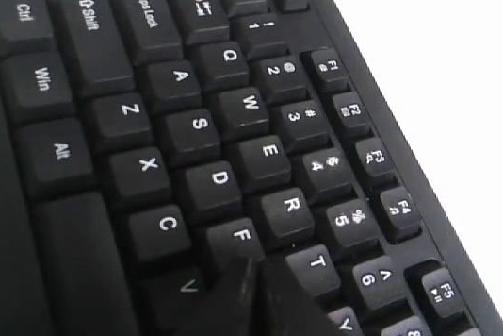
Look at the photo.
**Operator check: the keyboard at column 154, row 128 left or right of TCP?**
Left

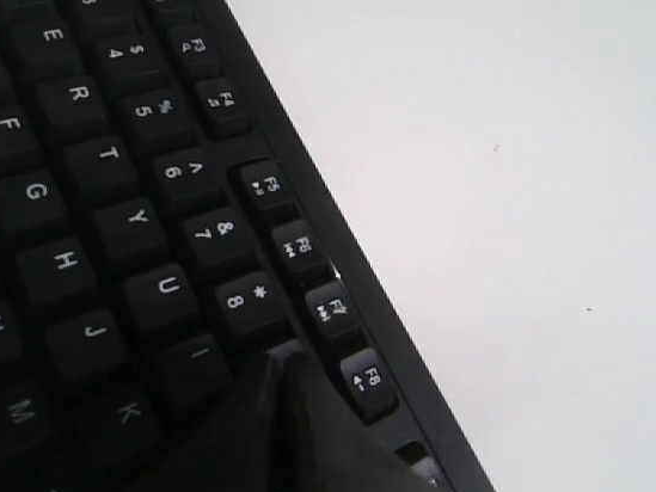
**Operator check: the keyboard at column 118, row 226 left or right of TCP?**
Left

